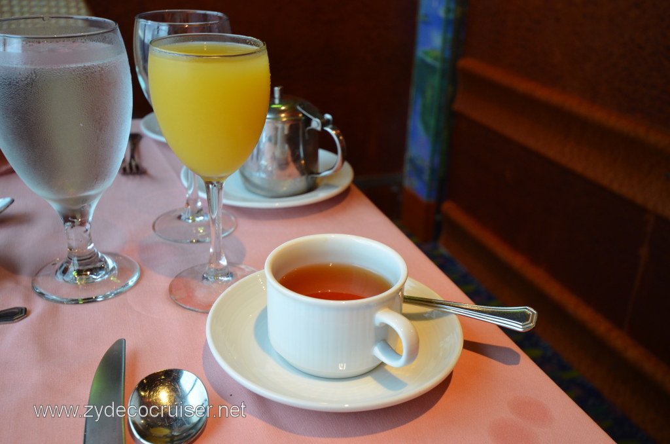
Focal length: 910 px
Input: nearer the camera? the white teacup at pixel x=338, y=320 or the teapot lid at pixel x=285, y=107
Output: the white teacup
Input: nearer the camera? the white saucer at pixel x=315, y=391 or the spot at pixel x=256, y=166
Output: the white saucer at pixel x=315, y=391
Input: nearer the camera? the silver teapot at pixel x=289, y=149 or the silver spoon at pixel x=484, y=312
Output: the silver spoon
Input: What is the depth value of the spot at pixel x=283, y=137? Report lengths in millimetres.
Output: 783mm
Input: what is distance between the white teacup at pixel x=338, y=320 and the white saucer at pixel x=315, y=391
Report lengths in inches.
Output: 1.7in
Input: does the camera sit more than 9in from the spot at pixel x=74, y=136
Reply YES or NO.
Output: YES
